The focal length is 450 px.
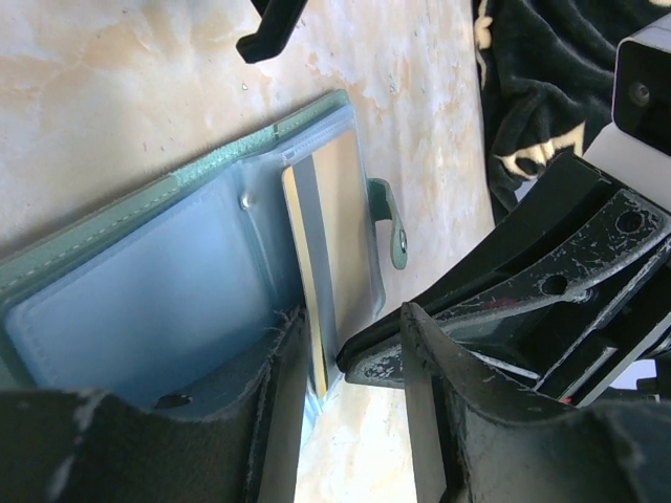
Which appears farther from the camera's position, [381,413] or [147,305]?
[381,413]

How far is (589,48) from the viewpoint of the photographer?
429 mm

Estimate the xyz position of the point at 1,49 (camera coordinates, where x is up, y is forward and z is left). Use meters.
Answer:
(0.035, 0.079, 0.057)

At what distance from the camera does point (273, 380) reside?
0.085m

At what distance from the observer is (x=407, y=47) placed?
10.43 inches

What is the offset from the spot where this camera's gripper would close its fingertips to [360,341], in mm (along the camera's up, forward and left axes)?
(-13, 13, -3)

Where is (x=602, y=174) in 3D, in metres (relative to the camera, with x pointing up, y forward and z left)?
(0.030, 0.169, -0.103)

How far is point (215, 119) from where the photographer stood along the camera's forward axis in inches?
4.93

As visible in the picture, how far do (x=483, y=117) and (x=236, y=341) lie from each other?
44.7cm

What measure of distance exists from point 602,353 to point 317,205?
0.120 meters

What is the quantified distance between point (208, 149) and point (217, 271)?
0.109ft

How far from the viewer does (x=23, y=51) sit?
0.270 feet

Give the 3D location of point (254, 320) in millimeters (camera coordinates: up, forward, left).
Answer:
(-20, 131, 23)

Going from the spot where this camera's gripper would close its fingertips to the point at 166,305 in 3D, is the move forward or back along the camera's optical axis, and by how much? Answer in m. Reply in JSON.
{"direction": "back", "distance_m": 0.046}

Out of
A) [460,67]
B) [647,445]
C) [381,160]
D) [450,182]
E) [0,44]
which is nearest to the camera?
[647,445]

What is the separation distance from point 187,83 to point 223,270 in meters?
0.049

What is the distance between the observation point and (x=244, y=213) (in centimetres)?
12.5

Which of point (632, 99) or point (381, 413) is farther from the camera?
point (381, 413)

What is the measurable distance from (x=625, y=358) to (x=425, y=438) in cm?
12.1

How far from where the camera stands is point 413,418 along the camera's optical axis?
10.8 cm

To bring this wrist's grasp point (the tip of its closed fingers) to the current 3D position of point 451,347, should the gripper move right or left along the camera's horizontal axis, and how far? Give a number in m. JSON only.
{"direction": "right", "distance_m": 0.020}

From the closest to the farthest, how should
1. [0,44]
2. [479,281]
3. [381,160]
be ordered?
1. [0,44]
2. [479,281]
3. [381,160]

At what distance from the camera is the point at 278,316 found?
14.1 centimetres

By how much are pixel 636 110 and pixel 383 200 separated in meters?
0.106

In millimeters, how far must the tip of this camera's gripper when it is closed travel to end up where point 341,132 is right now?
67

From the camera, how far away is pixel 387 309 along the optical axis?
0.237 m

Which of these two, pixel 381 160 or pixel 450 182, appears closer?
pixel 381 160
